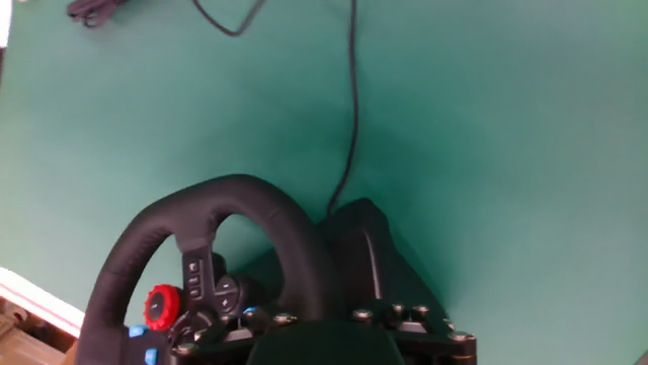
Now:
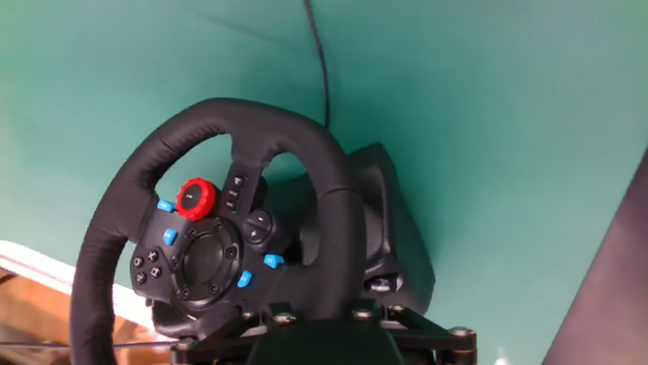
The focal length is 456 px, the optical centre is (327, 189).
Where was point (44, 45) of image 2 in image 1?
[75, 82]
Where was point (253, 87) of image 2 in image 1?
[298, 177]
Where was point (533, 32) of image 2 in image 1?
[601, 199]
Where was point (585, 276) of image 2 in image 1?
out of view
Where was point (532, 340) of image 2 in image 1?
out of view
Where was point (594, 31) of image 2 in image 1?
out of view
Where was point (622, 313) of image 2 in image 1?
out of view
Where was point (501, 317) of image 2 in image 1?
out of view
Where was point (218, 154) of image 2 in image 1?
[245, 228]
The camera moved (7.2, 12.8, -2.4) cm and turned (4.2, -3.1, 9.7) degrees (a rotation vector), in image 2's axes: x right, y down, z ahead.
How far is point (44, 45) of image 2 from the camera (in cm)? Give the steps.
In image 1: (75, 82)
Lens distortion: small
Without the rotation = (75, 82) rotated by (-4.2, 3.1, -9.7) degrees = (98, 159)
Shift in y = 159 - 45 = 114 px
Pixels from centre = 159 - 189 = -30 px
Depth = (focal length · move down - pixels from centre · move ahead) / shift = (456 · 12.8 - (-30) · (-2.4)) / 114 = (5836.8 - 72) / 114 = 5764.8 / 114 = 50.6 cm
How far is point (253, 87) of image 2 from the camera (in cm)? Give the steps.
In image 1: (298, 177)
Lens distortion: small
Without the rotation = (298, 177) rotated by (-4.2, 3.1, -9.7) degrees = (324, 213)
Shift in y = 213 - 87 = 126 px
Pixels from centre = 213 - 189 = 24 px
Depth = (focal length · move down - pixels from centre · move ahead) / shift = (456 · 12.8 - 24 · (-2.4)) / 126 = (5836.8 - (-57.6)) / 126 = 5894.4 / 126 = 46.8 cm
